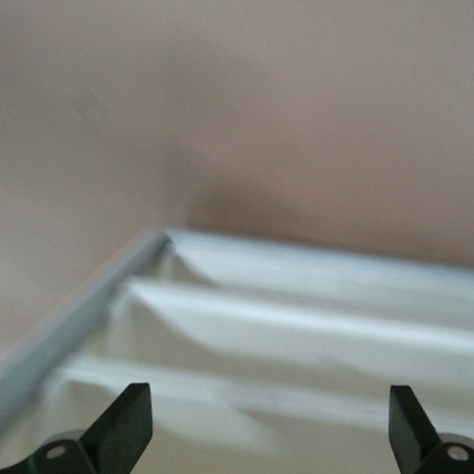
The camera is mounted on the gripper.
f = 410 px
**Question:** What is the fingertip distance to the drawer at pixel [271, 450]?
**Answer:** Approximately 3.4 cm.

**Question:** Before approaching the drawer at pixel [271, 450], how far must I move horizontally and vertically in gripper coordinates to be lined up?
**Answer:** Left 0.1 cm, then down 2.9 cm.

